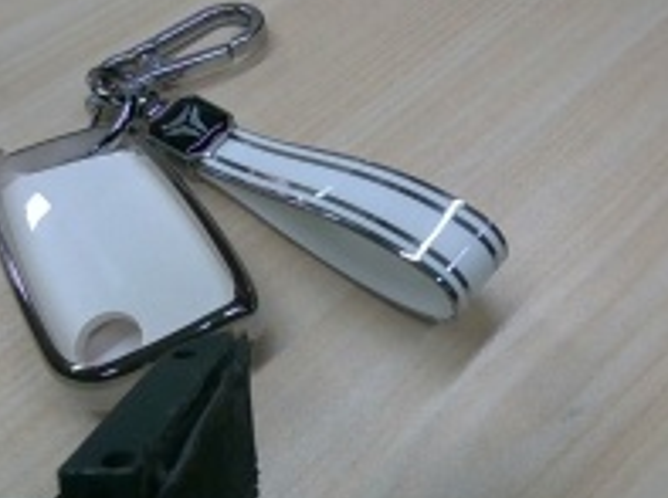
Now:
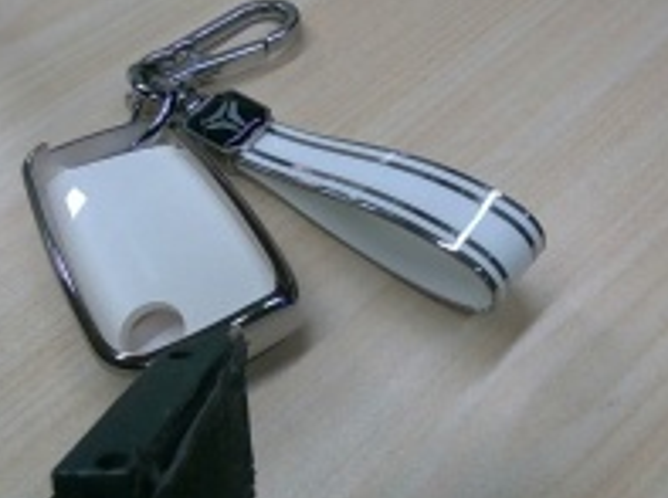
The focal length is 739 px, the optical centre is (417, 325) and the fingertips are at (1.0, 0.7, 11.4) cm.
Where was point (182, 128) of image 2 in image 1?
[142, 134]
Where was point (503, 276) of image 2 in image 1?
[464, 285]
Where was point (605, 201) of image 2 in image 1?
[568, 210]
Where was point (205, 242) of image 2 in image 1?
[164, 250]
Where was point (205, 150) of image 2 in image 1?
[165, 157]
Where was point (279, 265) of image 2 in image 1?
[239, 275]
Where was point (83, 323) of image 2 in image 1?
[35, 333]
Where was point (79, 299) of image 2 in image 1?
[32, 309]
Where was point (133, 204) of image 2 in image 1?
[92, 212]
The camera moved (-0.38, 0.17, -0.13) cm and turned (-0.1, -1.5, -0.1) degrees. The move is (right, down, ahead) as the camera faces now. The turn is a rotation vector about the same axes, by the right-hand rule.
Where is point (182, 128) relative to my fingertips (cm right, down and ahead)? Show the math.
Match in image 1: (142, 134)
Lens distortion: small
Without the rotation = (142, 134) rotated by (0.1, 1.5, 0.1) degrees = (164, 134)
Parallax in x = 164 − 182 = -18 px
Pixels from centre = 164 − 417 = -253 px
Depth = (focal length × move right − pixels from centre × move ahead) / parallax = (739 × (-0.38) − (-253) × (-0.13)) / (-18) = (-280.82 − 32.89) / (-18) = -313.71 / (-18) = 17.4 cm
Right of the camera = (x − centre x) × depth / focal length = (182 − 417) × 17.4 / 739 = -5.5 cm
Down from the camera = (y − centre y) × depth / focal length = (128 − 325) × 17.4 / 739 = -4.6 cm
From the fingertips = (right, down, depth) − fingertips = (-5.5, -4.6, 17.4) − (1.0, 0.7, 11.4) = (-6.5, -5.3, 6.0) cm
Between the fingers? no
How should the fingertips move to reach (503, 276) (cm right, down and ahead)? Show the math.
Match in image 1: (464, 285)
Lens distortion: small
Without the rotation = (464, 285) rotated by (0.1, 1.5, 0.1) degrees = (484, 284)
Parallax in x = 484 − 503 = -19 px
Pixels from centre = 484 − 417 = 67 px
Depth = (focal length × move right − pixels from centre × move ahead) / parallax = (739 × (-0.38) − 67 × (-0.13)) / (-19) = (-280.82 − (-8.71)) / (-19) = -272.11 / (-19) = 14.3 cm
Right of the camera = (x − centre x) × depth / focal length = (503 − 417) × 14.3 / 739 = 1.7 cm
Down from the camera = (y − centre y) × depth / focal length = (276 − 325) × 14.3 / 739 = -0.9 cm
From the fingertips = (right, down, depth) − fingertips = (1.7, -0.9, 14.3) − (1.0, 0.7, 11.4) = (0.7, -1.6, 2.9) cm
Between the fingers? no
